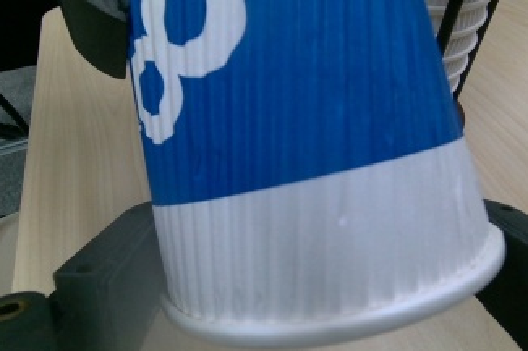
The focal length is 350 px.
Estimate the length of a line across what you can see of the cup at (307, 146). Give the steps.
Physical size ≈ 5.3 cm
Edge pixels: (148, 172), (457, 122)
Size in the image = sqrt((457 - 148)^2 + (172 - 122)^2) = 313 px
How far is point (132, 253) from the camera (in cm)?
7.0
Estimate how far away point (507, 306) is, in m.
0.078
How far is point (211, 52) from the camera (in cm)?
6.1
